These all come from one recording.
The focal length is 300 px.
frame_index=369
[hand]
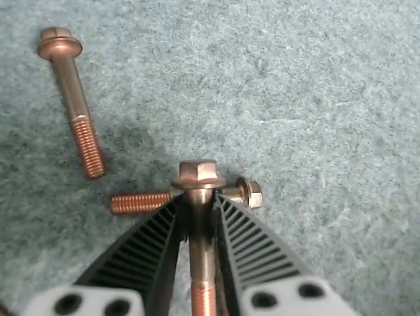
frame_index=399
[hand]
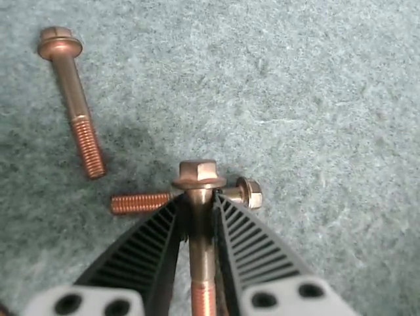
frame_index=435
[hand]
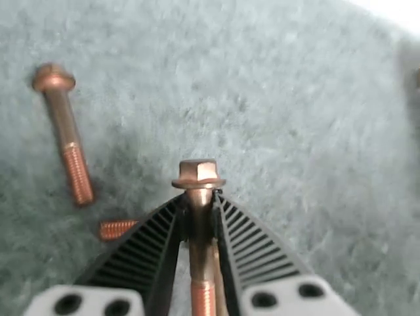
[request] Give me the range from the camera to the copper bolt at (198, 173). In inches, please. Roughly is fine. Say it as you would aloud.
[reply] Five inches
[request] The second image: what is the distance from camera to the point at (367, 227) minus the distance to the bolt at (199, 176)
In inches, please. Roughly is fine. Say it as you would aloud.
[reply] Three inches
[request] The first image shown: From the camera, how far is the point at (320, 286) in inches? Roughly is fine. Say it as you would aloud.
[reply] Three inches
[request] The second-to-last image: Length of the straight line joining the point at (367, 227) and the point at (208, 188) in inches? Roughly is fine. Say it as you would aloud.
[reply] Five inches
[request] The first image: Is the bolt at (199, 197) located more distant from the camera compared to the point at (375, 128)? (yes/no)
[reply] No
